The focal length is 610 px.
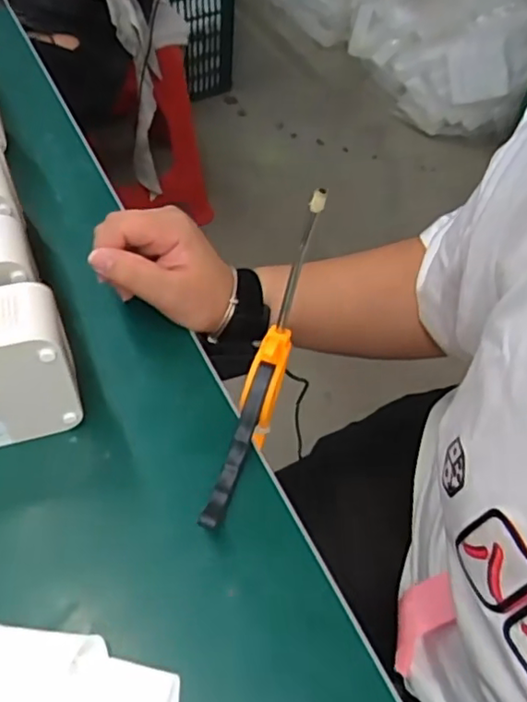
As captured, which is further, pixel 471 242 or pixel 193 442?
pixel 193 442

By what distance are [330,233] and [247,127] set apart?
0.39 metres

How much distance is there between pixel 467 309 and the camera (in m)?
0.37

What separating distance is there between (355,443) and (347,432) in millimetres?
24

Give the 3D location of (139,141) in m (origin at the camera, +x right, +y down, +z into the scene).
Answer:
(-0.241, -0.409, 1.162)

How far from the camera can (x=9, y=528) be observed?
1.159 feet

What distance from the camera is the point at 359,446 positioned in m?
0.59

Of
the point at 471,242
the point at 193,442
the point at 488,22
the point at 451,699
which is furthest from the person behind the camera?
the point at 488,22

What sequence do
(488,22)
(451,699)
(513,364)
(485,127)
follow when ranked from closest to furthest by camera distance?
(513,364) → (451,699) → (488,22) → (485,127)

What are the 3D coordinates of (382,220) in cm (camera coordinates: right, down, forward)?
(31.1, -34.3, 158.8)

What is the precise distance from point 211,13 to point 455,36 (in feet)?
2.06

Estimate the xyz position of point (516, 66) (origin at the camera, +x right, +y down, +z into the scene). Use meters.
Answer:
(0.592, -0.667, 1.399)

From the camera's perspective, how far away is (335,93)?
67.60 inches

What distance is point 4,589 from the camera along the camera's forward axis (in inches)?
13.30

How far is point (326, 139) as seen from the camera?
5.321 ft

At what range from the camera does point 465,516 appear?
335 millimetres

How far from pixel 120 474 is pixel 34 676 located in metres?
0.11

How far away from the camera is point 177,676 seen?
316 millimetres

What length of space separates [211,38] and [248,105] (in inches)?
7.97

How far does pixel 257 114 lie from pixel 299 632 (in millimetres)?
1556

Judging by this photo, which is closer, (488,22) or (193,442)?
(193,442)

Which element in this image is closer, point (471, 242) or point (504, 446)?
point (504, 446)

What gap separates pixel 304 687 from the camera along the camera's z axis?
1.057ft
